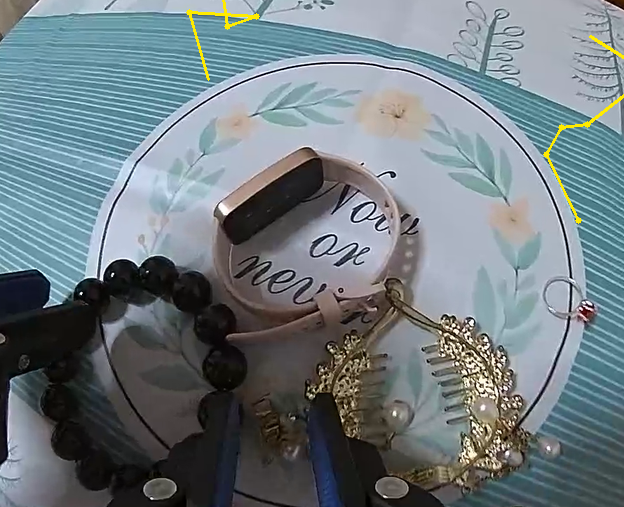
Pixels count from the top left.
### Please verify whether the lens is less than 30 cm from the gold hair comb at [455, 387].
Yes

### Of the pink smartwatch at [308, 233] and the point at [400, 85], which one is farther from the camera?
point at [400, 85]

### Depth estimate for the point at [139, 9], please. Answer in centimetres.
24.8

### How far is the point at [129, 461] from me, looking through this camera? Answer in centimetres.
13.5

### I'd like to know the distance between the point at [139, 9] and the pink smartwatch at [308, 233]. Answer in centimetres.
21.8

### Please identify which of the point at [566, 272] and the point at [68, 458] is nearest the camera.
point at [68, 458]

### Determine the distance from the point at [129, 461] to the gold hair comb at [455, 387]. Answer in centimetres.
12.2

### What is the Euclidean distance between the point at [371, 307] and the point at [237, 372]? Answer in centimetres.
5.1

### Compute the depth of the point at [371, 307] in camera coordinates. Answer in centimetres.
14.5

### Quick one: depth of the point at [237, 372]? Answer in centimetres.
13.9

